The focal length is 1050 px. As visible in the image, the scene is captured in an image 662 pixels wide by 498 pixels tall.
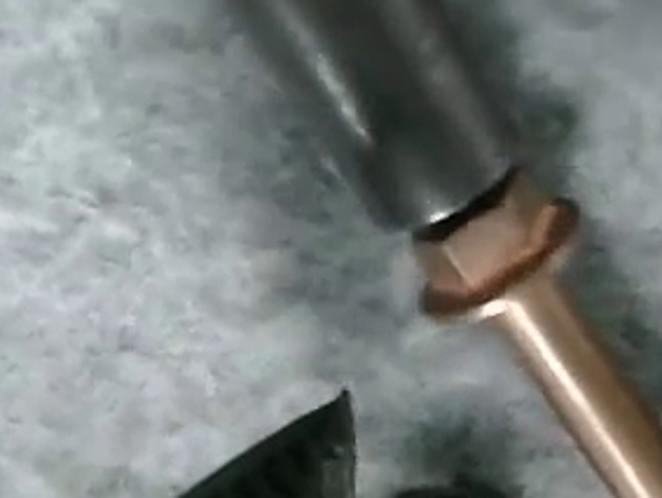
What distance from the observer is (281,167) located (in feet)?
0.396

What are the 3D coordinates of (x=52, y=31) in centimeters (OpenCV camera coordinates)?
(-2.9, -2.3, 11.4)

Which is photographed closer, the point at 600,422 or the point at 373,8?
the point at 373,8

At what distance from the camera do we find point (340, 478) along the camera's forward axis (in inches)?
4.39

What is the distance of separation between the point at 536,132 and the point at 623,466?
0.134 feet

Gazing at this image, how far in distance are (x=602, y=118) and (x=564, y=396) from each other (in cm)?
3.2

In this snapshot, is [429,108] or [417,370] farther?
[417,370]

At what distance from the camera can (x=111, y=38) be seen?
4.51 inches

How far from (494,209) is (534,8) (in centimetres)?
2.3

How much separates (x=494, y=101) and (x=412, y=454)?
5.2 centimetres

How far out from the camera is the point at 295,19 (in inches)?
3.97

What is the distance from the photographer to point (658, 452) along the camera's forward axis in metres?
0.123

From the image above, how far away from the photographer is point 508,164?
0.350 feet

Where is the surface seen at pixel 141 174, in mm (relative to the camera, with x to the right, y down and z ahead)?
(-21, -8, 121)

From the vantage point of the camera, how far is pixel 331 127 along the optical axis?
0.351 ft

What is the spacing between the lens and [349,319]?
12.9 cm

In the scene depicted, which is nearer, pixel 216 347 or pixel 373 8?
pixel 373 8

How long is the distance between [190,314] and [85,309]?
0.012m

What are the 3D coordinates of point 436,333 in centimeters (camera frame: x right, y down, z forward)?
(1.3, 1.0, 13.0)

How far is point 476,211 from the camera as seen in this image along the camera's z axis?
0.361 ft

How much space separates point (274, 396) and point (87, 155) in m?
0.038
